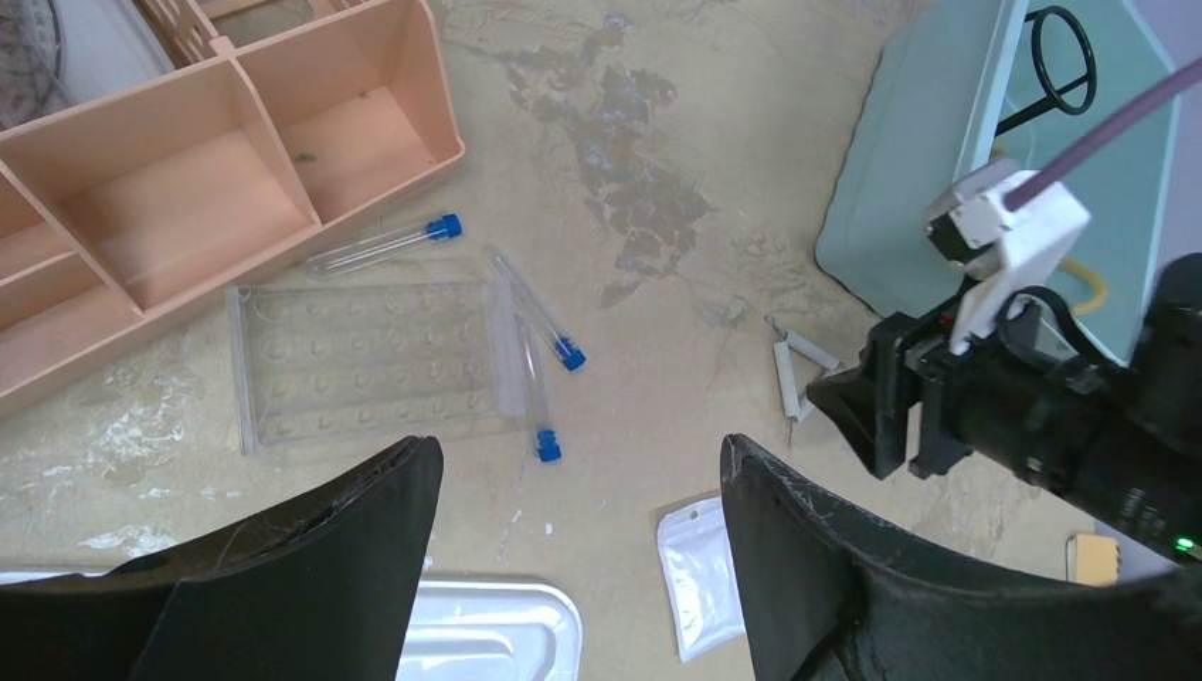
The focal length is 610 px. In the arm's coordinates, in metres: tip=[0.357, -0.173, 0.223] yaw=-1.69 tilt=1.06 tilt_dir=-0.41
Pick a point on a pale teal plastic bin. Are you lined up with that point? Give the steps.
Pale teal plastic bin: pixel (953, 81)
Where the gripper would land if it went straight down: (418, 443)
Offset right in the image: about 0.320 m
Offset up in the image: about 0.246 m
Image right, in the arm's axes = (cos(yaw), sin(yaw)) = (cos(-1.69), sin(-1.69)) = (-0.119, -0.993)
Image up, in the arm's axes = (-sin(yaw), cos(yaw)) = (0.993, -0.119)
Move = offset right * image right + offset up * image up = 0.320 * (-0.119, -0.993) + 0.246 * (0.993, -0.119) = (0.206, -0.347) m
New position = tip + move = (0.357, -0.173) + (0.206, -0.347) = (0.563, -0.520) m
Distance to move = sqrt(0.206^2 + (-0.347)^2) = 0.404 m
Lined up (within 0.02 m)? 0.404 >= 0.02, so no
